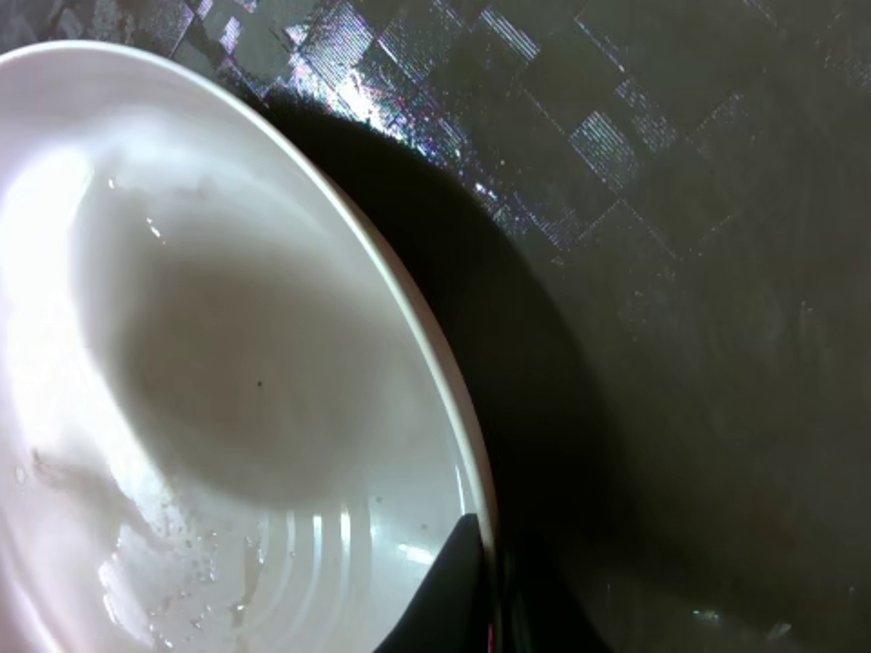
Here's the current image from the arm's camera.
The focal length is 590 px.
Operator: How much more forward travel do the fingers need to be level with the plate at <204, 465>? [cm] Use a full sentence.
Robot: The approach depth from the fingertips to the plate at <204, 465> is about 3.7 cm.
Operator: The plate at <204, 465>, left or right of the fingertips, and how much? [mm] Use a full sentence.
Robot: The horizontal offset in the image from the tool tip to the plate at <204, 465> is 67 mm left.
